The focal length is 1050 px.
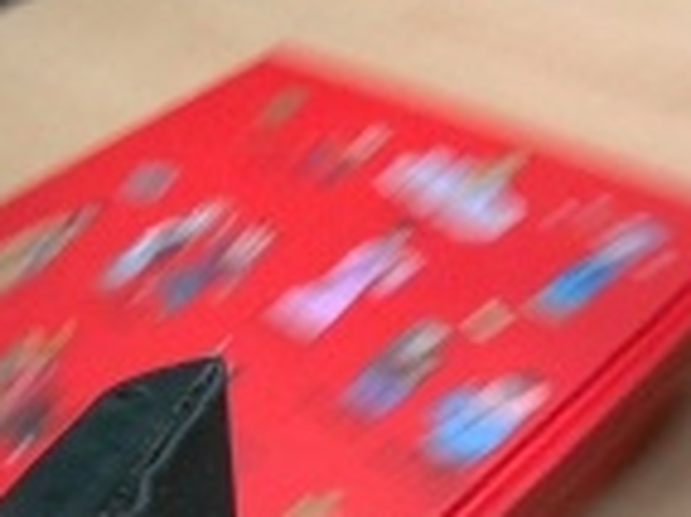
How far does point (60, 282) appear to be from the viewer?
0.249m

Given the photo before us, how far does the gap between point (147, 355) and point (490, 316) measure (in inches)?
2.81

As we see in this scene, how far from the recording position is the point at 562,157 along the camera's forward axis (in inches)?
9.83

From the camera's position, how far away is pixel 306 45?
0.405 m

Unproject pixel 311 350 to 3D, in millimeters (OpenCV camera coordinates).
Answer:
(-6, 19, 213)

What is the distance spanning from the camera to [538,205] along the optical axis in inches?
9.32

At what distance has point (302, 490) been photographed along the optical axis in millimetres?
184

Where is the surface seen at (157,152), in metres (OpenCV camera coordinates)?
(-0.048, -0.027, 0.289)

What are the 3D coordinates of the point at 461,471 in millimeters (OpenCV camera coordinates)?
(21, 37, 181)

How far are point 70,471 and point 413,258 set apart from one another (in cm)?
15.7

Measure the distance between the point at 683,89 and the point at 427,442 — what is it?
0.202m

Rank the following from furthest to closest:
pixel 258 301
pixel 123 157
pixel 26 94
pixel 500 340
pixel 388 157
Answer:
pixel 26 94 → pixel 123 157 → pixel 388 157 → pixel 258 301 → pixel 500 340

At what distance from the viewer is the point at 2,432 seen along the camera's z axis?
21.2 cm

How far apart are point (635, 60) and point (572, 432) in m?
0.209

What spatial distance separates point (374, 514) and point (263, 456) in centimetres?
2.7

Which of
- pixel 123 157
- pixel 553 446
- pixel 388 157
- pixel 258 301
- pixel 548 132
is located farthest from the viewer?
pixel 548 132

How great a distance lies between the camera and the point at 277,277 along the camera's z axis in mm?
234

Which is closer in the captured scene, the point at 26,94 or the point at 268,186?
the point at 268,186

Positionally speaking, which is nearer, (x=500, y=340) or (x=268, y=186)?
(x=500, y=340)

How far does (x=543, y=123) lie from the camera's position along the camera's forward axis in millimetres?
338

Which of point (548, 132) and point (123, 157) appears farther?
point (548, 132)

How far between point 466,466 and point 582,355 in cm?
3.4

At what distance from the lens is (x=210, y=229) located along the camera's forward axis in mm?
254
